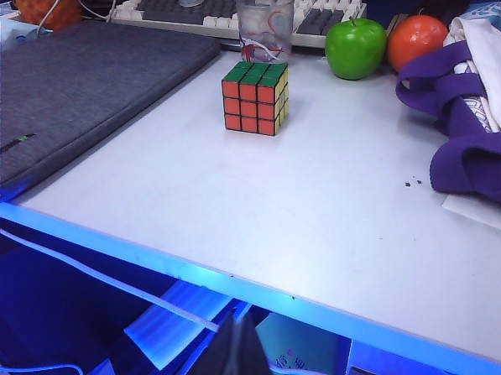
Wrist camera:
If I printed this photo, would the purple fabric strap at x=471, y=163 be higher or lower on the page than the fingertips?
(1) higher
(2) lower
1
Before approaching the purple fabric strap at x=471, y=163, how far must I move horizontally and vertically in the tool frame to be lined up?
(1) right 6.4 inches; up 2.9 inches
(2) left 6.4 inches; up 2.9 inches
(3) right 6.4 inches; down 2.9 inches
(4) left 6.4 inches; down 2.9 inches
3
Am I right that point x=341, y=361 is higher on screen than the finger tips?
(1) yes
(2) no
2
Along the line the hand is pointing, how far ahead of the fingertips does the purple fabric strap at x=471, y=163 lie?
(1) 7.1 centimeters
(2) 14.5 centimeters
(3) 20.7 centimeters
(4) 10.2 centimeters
3
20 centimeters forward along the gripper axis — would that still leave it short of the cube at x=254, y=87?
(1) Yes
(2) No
1
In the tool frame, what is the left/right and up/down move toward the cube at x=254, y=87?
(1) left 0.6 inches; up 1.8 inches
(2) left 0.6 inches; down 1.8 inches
2
